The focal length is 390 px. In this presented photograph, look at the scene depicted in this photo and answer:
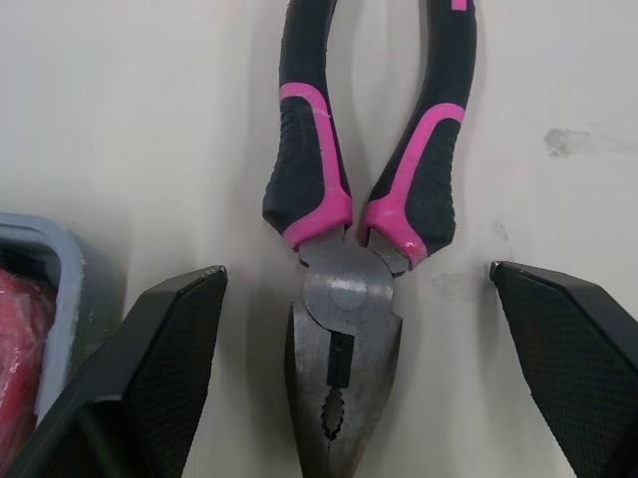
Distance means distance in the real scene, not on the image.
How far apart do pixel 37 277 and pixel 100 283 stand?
0.017 metres

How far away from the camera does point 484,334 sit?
10.6cm

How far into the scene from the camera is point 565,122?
0.407 feet

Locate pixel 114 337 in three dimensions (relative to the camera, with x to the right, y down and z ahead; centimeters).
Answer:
(-3.3, 1.6, 6.3)

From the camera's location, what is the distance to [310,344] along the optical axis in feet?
0.286

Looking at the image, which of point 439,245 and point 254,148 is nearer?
point 439,245

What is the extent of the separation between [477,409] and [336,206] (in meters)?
0.064

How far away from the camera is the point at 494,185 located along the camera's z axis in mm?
118

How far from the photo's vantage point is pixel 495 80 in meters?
0.127

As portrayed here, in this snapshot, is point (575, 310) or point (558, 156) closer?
point (575, 310)

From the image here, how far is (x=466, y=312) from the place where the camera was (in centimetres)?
10.8

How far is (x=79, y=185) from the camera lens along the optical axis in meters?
0.112

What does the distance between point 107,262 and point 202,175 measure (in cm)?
3.6

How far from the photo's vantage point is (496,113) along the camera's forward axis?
0.124 metres

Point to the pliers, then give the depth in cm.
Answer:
(344, 298), 9.0 cm

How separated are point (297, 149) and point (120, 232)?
54 millimetres

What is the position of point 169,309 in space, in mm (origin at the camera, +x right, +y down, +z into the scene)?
(-27, 12, 69)

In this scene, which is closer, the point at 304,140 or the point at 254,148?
the point at 304,140
